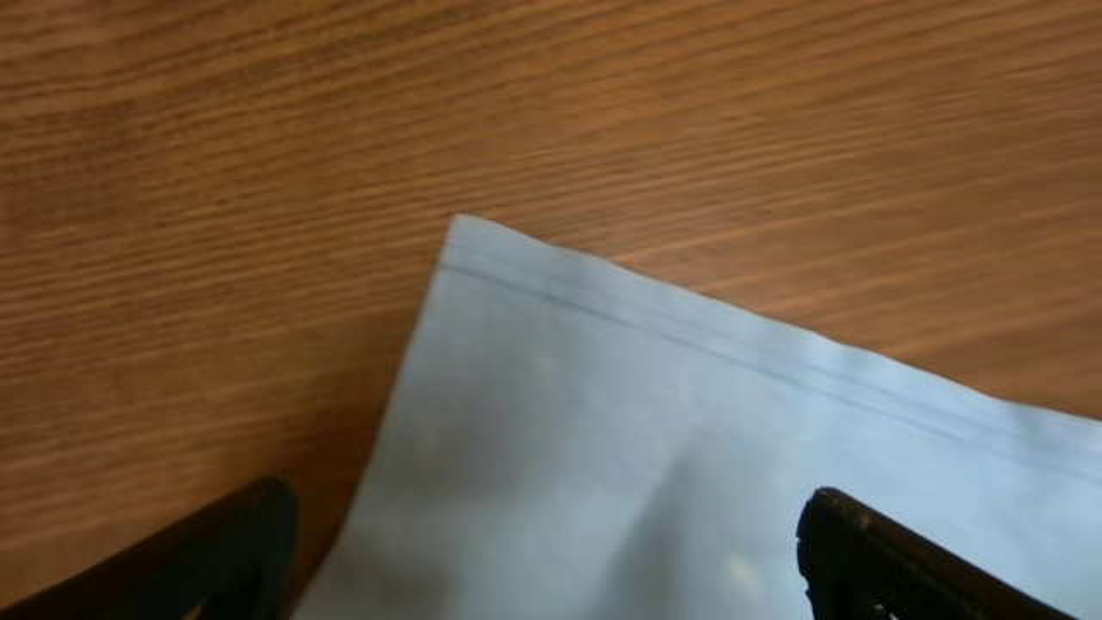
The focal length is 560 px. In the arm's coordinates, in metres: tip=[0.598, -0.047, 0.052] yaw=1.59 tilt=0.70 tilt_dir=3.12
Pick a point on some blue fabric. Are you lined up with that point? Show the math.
Blue fabric: pixel (625, 421)
Where the gripper would land if lowered straight down: (541, 489)
Error right in the picture: about 0.023 m
Error up in the picture: about 0.019 m
Picture right, in the arm's axes = (cos(yaw), sin(yaw)) = (cos(1.59), sin(1.59)) = (-0.019, 1.000)
Picture up, in the arm's axes = (-sin(yaw), cos(yaw)) = (-1.000, -0.019)
Move = error right * picture right + error up * picture up = 0.023 * (-0.019, 1.000) + 0.019 * (-1.000, -0.019) = (-0.019, 0.023) m
Goal = tip + move = (0.598, -0.047) + (-0.019, 0.023) = (0.579, -0.024) m
Distance to move = sqrt((-0.019)^2 + 0.023^2) = 0.030 m
Lined up (within 0.02 m)? 0.030 >= 0.02, so no
